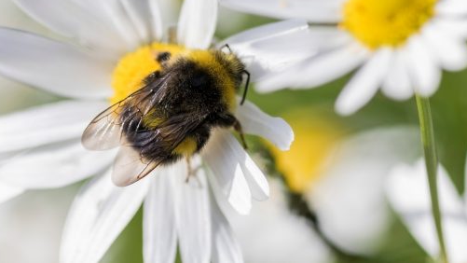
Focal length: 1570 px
[INFO] the bumble bee camera range (inches): 7
[INFO] the white daisy petal at 42,62 camera distance (inches): 7
[INFO] depth reading for the yellow pollen disc at 390,5 (inches): 7
[INFO] distance from camera to the spot at pixel 357,56 (inches): 7
